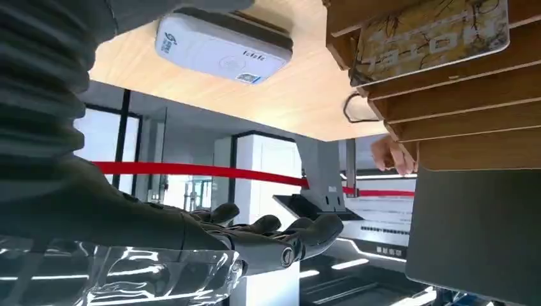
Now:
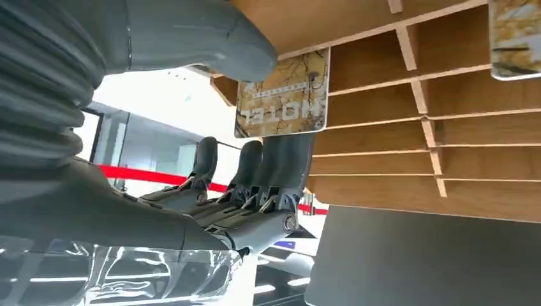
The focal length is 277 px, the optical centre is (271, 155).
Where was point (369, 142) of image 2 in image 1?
[514, 90]
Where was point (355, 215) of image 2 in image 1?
[452, 184]
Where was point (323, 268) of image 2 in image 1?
[422, 241]
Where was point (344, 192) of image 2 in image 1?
[459, 155]
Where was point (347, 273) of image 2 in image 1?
[454, 244]
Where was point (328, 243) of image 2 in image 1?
[424, 215]
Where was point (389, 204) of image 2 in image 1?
[524, 163]
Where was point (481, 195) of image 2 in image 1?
out of view
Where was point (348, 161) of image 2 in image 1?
[472, 118]
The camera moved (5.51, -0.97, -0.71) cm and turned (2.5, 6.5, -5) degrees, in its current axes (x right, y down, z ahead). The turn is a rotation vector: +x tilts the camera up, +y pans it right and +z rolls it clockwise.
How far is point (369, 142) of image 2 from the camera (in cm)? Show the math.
In image 1: (514, 90)
Lens distortion: small
Without the rotation = (514, 90) rotated by (-2.5, -6.5, 5) degrees = (465, 126)
Shift in x = 465 - 369 = 96 px
Pixels from centre = 465 - 271 = 194 px
Depth = (focal length * move right - pixels from centre * move ahead) / shift = (277 * 5.51 - 194 * (-0.71)) / 96 = (1526.27 - (-137.74)) / 96 = 1664.01 / 96 = 17.3 cm
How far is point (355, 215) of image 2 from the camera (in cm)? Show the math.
In image 1: (452, 184)
Lens distortion: small
Without the rotation = (452, 184) rotated by (-2.5, -6.5, 5) degrees = (408, 208)
Shift in x = 408 - 355 = 53 px
Pixels from centre = 408 - 271 = 137 px
Depth = (focal length * move right - pixels from centre * move ahead) / shift = (277 * 5.51 - 137 * (-0.71)) / 53 = (1526.27 - (-97.27)) / 53 = 1623.54 / 53 = 30.6 cm
